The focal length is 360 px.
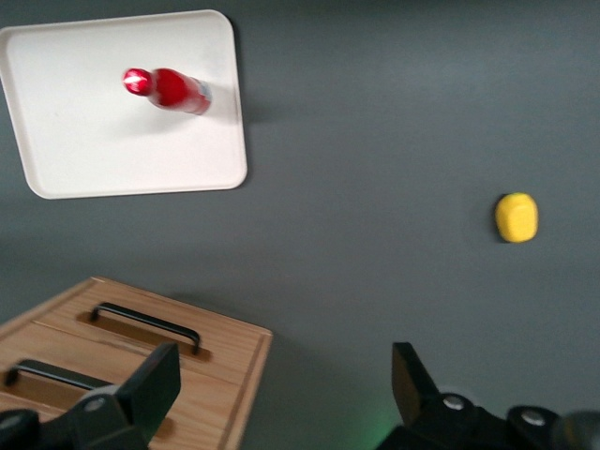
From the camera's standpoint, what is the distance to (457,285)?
2.026 feet

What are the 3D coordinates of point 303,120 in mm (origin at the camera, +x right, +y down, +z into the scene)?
(-2, -164, 565)

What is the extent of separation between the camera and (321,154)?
576 millimetres

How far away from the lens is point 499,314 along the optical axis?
62.7 centimetres

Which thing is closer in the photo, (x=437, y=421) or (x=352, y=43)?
(x=437, y=421)

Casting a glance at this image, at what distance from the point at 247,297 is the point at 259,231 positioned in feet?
0.413

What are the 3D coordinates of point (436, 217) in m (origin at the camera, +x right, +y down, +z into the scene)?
(0.216, -0.012, 0.591)

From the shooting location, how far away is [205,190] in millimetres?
601

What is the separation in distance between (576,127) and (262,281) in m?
0.554

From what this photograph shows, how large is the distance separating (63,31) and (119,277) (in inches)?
16.05

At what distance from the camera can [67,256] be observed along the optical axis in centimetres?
64.3

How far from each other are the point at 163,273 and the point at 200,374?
0.218 metres

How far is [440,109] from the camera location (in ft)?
1.803

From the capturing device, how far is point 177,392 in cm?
13.7

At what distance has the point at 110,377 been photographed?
1.448 feet

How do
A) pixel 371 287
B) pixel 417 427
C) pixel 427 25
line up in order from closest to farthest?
pixel 417 427 → pixel 427 25 → pixel 371 287

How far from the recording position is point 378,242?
0.606 m

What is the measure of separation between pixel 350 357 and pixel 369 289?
0.460 feet

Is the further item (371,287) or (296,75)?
(371,287)

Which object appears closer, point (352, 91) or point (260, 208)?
point (352, 91)

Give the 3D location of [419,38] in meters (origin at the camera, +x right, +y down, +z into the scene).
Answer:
(0.169, -0.275, 0.527)

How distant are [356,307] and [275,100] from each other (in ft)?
1.228

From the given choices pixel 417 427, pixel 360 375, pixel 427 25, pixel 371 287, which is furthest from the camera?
pixel 360 375
